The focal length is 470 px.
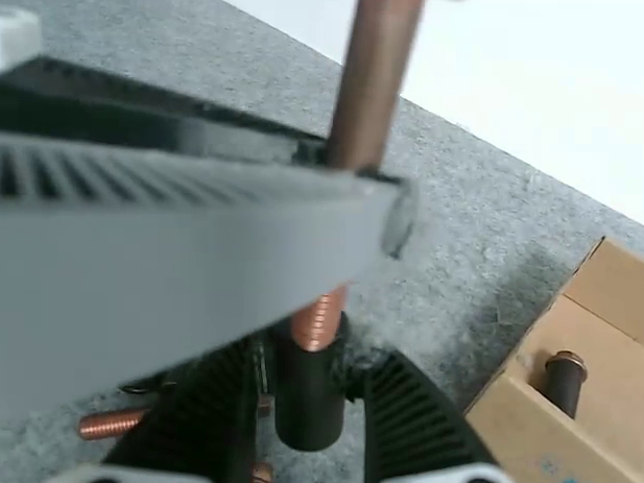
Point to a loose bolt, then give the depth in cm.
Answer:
(116, 421), 19.1 cm

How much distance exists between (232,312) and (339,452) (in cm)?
17.4

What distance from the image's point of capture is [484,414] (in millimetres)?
203

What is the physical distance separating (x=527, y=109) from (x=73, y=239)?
46.2 cm

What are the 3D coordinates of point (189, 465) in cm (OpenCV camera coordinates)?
(-2.2, 3.7, 7.8)

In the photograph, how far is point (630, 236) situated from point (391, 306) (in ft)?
0.83

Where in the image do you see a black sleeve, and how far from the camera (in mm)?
(309, 402), 108 mm

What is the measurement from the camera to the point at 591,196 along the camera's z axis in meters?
0.43

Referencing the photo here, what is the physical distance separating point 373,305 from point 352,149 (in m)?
0.20

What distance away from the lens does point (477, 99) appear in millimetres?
456

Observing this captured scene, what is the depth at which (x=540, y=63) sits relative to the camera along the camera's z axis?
40.9cm

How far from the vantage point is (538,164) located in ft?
1.46

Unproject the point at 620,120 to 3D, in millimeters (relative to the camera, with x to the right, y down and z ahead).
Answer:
(251, -102, 389)

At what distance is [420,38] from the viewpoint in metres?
0.47

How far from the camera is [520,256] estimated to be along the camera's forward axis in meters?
0.34

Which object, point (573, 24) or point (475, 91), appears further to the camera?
point (475, 91)

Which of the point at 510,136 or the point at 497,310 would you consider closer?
the point at 497,310

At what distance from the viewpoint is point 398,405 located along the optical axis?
0.10 metres

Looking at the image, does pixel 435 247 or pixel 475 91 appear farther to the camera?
pixel 475 91
